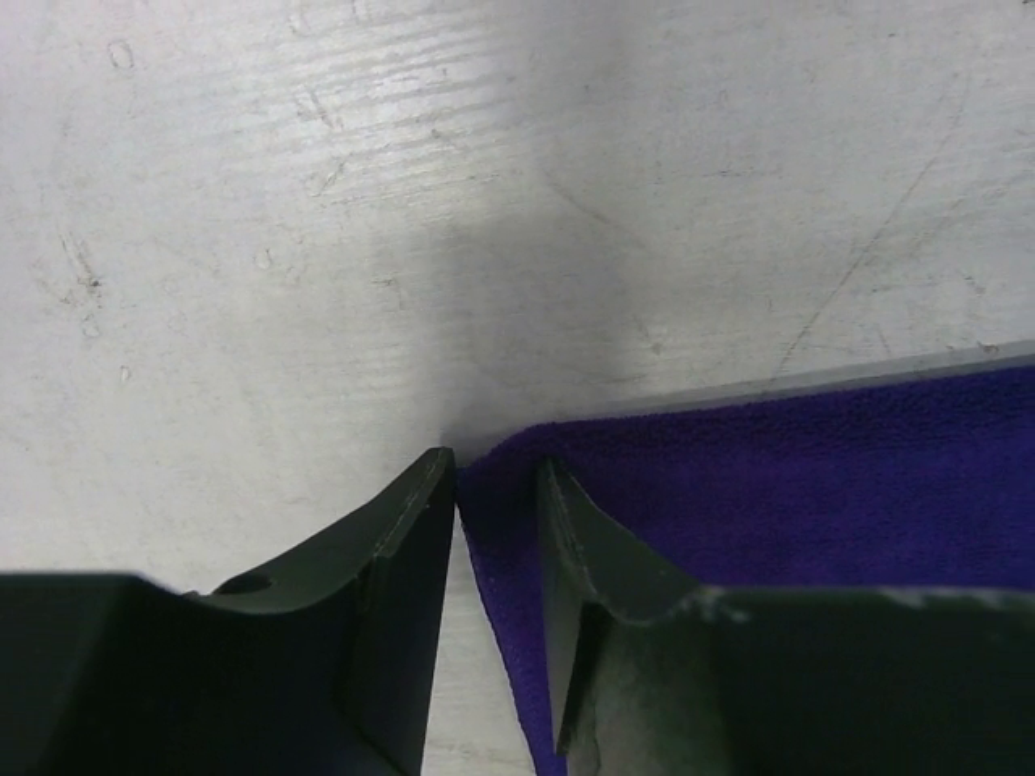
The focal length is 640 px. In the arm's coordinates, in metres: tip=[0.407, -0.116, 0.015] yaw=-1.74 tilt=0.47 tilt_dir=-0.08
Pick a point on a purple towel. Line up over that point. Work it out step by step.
Purple towel: pixel (899, 484)
Going straight down, the gripper lands at: (493, 466)
Error right in the picture ~ 0.093 m
Error up in the picture ~ 0.000 m
Picture right, in the arm's axes = (cos(yaw), sin(yaw)) = (cos(-1.74), sin(-1.74)) = (-0.168, -0.986)
Picture up, in the arm's axes = (-sin(yaw), cos(yaw)) = (0.986, -0.168)
Move = error right * picture right + error up * picture up = 0.093 * (-0.168, -0.986) + 0.000 * (0.986, -0.168) = (-0.016, -0.092) m
Goal = tip + move = (0.407, -0.116) + (-0.016, -0.092) = (0.391, -0.208) m
Distance to move = sqrt((-0.016)**2 + (-0.092)**2) = 0.093 m
Lined up already (within 0.02 m)? 0.093 >= 0.02, so no
